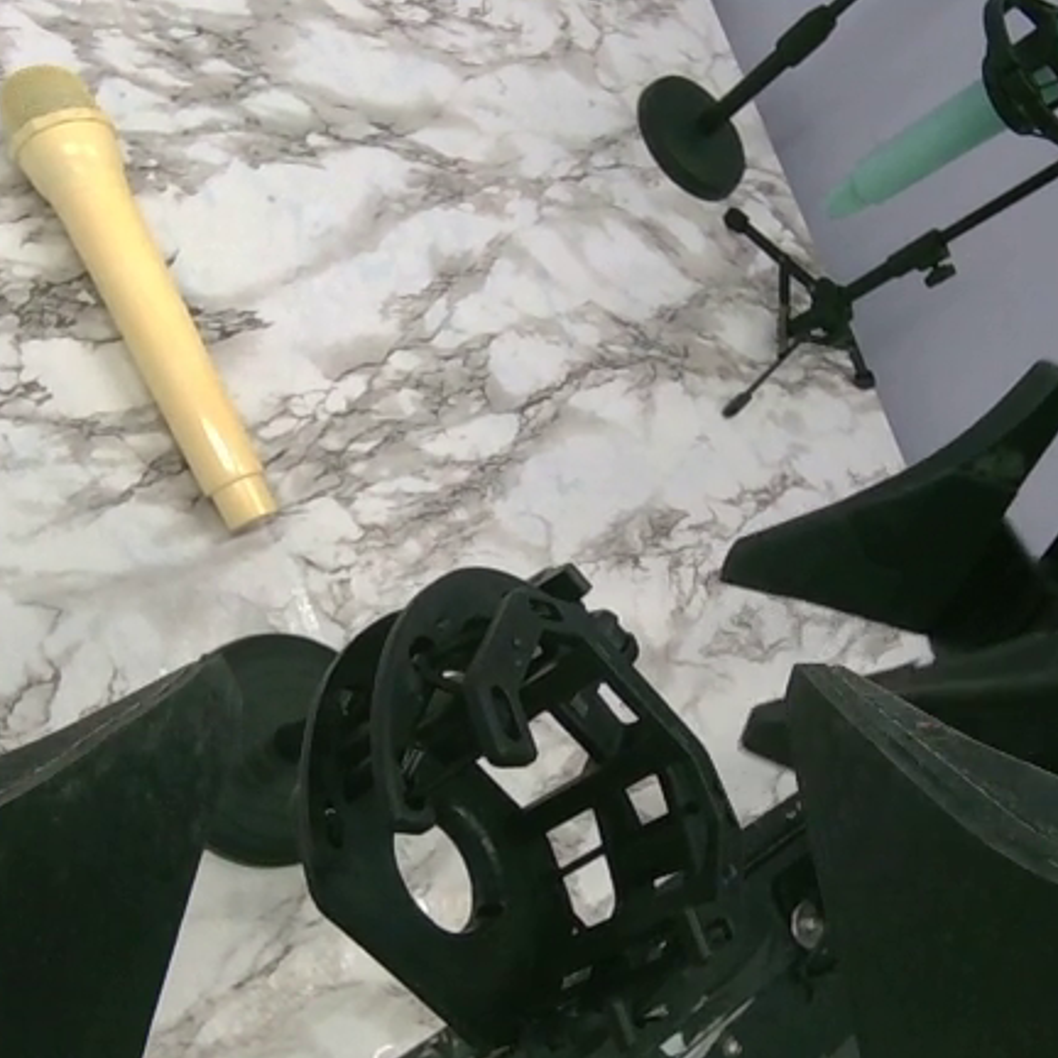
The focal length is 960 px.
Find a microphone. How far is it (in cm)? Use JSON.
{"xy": [64, 145], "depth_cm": 43.8}
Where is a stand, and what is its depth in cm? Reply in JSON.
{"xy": [694, 145], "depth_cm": 78.8}
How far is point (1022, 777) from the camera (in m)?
0.096
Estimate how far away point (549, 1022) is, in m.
0.203
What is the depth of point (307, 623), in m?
0.489
